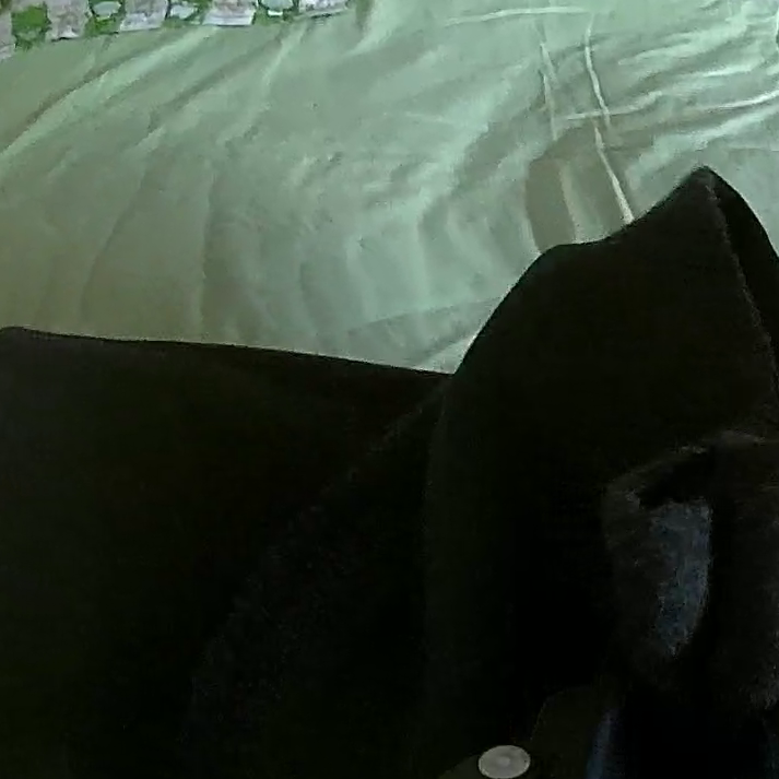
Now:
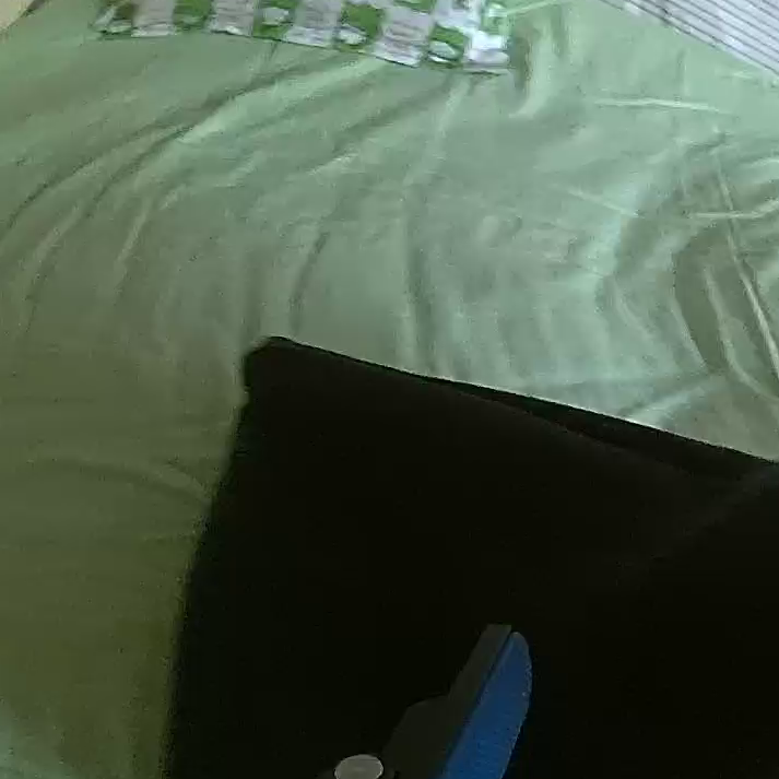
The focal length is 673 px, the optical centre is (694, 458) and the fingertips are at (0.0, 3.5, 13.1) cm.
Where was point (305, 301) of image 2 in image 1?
[95, 288]
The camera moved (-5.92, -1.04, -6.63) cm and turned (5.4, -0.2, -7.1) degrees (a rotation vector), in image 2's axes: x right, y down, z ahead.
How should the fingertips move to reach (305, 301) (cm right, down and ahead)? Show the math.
Same point in image 1: (95, 288)
Lens distortion: too large to triangulate
Depth ≈ 25.9 cm
Right of the camera ≈ -17.4 cm
Down from the camera ≈ -7.0 cm
Offset = (right, down, depth) − fingertips = (-17.4, -7.0, 25.9) − (0.0, 3.5, 13.1) = (-17.4, -10.5, 12.8) cm
Would the fingertips close on that exact spot? no
